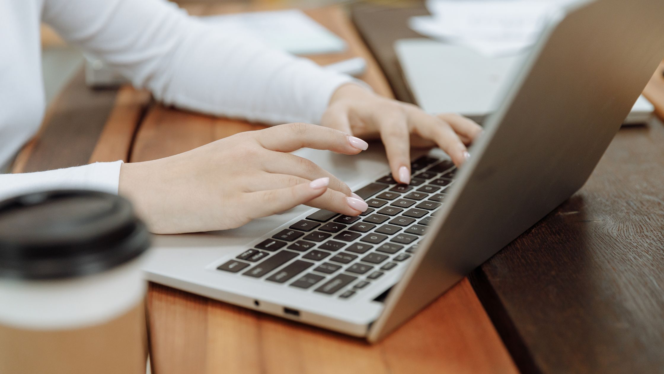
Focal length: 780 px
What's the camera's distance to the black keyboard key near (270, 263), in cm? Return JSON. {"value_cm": 54.0}
